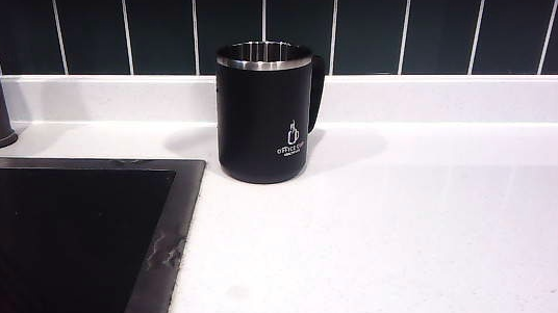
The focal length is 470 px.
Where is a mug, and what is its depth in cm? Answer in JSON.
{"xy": [270, 81], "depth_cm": 37.5}
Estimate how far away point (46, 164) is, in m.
0.45
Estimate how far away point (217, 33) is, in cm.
53.0
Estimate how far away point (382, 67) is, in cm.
53.9
